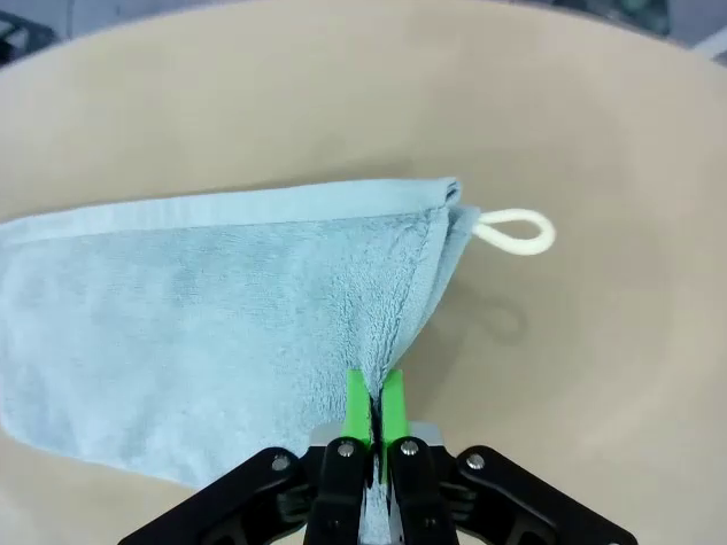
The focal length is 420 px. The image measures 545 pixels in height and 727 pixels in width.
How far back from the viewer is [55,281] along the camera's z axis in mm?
209

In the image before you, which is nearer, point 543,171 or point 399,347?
point 399,347

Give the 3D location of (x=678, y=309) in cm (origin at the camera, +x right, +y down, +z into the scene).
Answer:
(20.8, 2.3, 21.9)

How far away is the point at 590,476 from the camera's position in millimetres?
233

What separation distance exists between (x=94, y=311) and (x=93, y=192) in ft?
0.262

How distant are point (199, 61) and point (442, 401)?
25.0 cm

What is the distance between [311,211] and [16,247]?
0.212 metres

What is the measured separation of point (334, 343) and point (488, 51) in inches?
7.18

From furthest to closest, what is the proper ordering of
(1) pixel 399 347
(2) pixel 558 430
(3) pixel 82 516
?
(3) pixel 82 516
(2) pixel 558 430
(1) pixel 399 347

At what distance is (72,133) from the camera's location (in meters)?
0.225

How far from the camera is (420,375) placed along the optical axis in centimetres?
23.0

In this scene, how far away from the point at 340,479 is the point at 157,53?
26.0cm

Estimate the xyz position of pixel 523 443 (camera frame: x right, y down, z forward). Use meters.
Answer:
(0.099, 0.106, 0.232)

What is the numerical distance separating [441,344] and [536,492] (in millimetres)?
148

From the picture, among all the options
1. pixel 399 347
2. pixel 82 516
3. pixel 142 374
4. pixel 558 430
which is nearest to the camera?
pixel 399 347

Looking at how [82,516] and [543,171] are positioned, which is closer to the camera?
[543,171]

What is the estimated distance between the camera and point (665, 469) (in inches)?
9.09

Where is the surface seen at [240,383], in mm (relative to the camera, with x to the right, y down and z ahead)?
(-62, 56, 198)

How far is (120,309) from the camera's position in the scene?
205 mm

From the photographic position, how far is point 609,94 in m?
0.208

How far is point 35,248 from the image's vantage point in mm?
211

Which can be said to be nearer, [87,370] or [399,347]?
[399,347]

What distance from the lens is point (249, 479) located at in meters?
0.090
